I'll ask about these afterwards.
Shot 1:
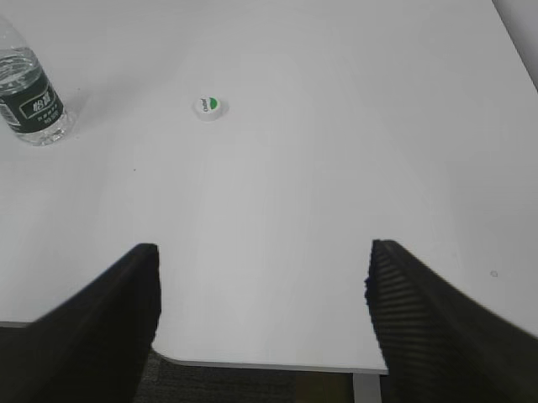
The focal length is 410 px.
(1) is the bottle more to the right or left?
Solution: left
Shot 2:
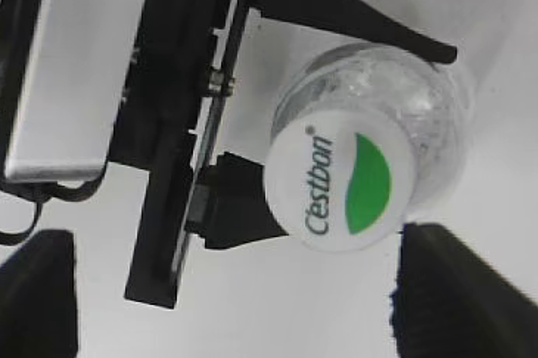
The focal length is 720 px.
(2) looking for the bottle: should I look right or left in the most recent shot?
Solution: right
